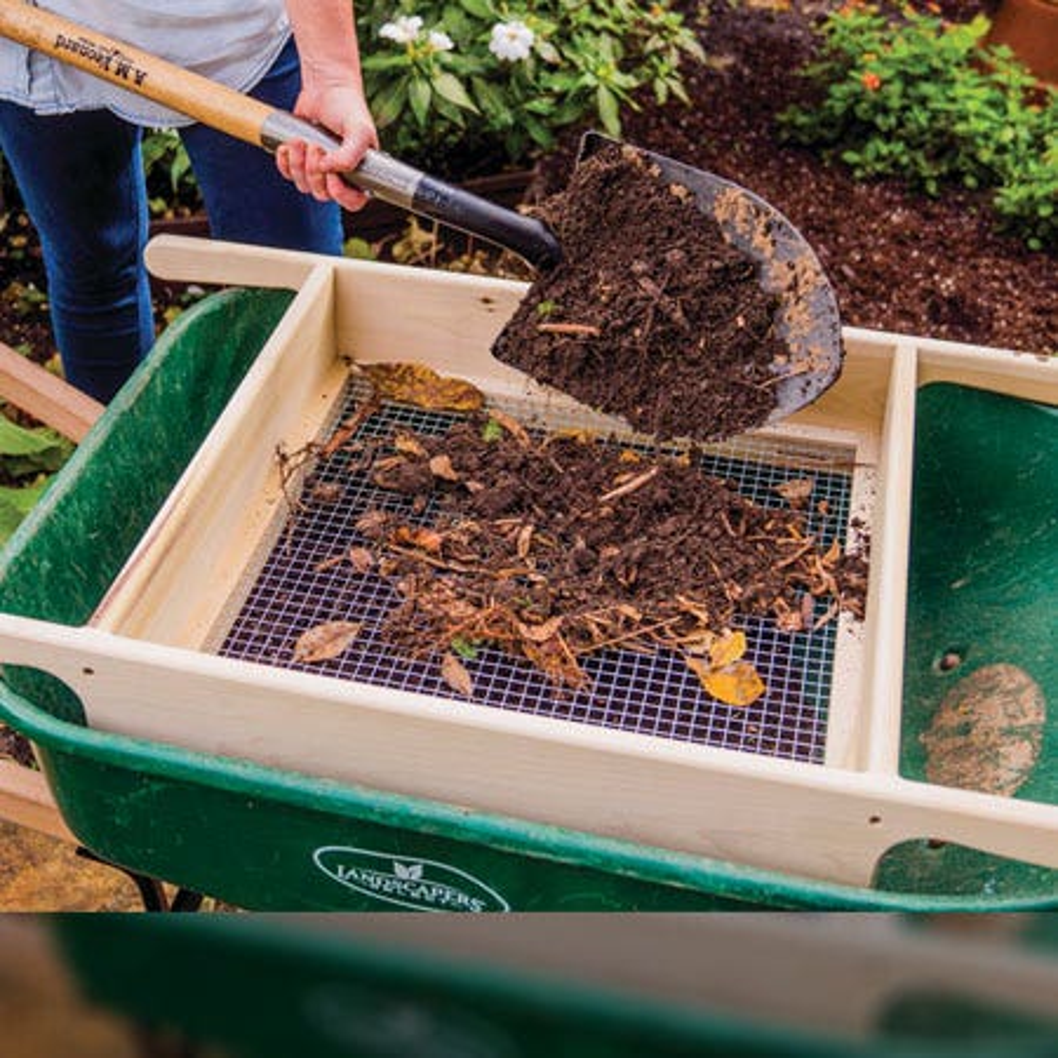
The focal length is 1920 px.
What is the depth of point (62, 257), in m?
1.79
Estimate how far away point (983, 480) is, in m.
1.63
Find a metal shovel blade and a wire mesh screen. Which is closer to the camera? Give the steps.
Metal shovel blade: pixel (774, 276), depth: about 157.0 cm
Wire mesh screen: pixel (516, 682), depth: about 141.8 cm
Depths: 141.8 < 157.0
Closer to the camera: wire mesh screen
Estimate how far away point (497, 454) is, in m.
1.60
